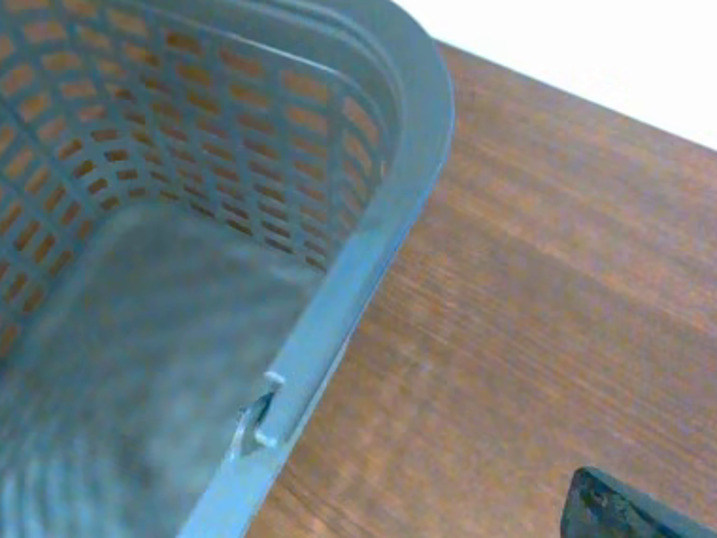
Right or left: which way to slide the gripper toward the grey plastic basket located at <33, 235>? left
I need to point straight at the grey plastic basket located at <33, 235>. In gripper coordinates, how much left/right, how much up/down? 18.2 cm to the left and 9.6 cm down
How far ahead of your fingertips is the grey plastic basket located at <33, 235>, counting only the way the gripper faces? 36.9 cm
